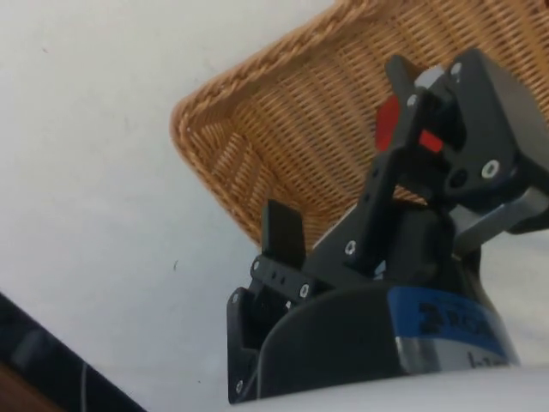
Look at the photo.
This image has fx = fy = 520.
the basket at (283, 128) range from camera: 43 cm
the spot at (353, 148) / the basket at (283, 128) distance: 6 cm
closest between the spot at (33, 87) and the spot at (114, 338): The spot at (33, 87)
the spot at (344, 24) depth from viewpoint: 33 cm
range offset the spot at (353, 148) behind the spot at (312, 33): 10 cm
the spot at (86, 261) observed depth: 59 cm
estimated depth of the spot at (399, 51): 38 cm
